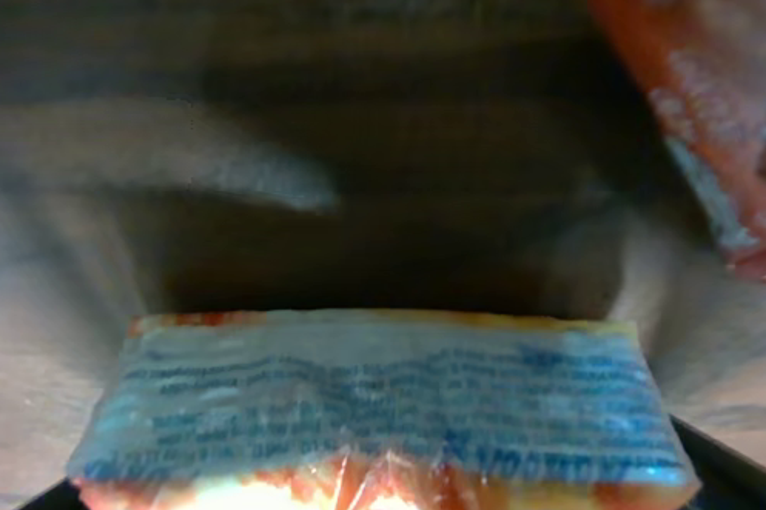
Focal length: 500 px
gripper translation to the snack wrapper at [330, 427] (inches): left 0 / up 1 / back 1
